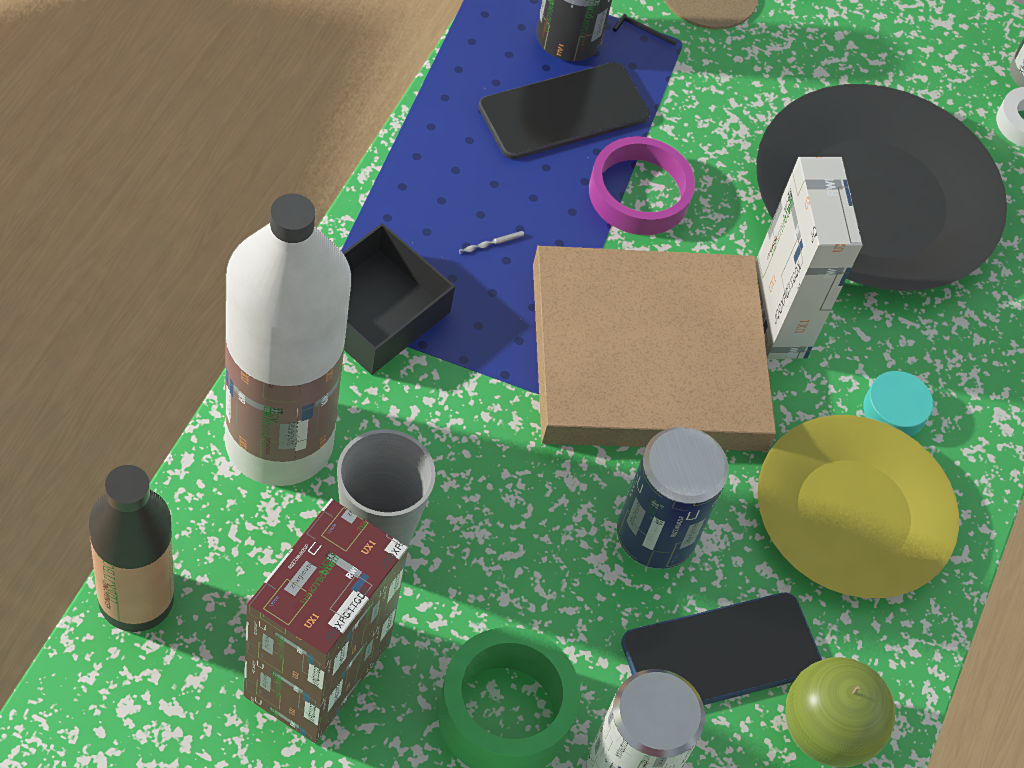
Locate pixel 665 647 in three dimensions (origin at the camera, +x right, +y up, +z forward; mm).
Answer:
(119, -205, 1528)

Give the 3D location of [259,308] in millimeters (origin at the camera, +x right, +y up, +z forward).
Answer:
(-175, 52, 1364)

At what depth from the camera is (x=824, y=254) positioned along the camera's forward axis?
5.109 ft

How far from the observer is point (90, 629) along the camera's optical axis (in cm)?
148.3

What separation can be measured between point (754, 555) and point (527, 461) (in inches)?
7.85

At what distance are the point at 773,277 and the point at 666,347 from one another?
11.2 cm

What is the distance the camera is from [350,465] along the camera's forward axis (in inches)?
58.34

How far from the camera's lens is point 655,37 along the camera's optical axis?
6.115 ft

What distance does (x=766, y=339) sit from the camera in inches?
66.47

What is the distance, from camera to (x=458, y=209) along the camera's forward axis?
1729 millimetres

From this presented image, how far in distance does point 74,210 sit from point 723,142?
1132 millimetres

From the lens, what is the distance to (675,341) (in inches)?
64.94

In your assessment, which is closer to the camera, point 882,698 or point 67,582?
point 882,698

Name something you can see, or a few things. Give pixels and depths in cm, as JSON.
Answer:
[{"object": "can", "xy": [649, 723], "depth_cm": 137.1}]

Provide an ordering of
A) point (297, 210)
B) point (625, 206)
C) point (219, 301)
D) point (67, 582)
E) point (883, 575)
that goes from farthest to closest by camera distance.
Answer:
point (219, 301), point (67, 582), point (625, 206), point (883, 575), point (297, 210)

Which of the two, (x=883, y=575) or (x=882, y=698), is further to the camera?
(x=883, y=575)

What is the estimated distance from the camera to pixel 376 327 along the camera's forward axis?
1.651 metres

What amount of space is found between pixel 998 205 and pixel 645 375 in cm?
39.7
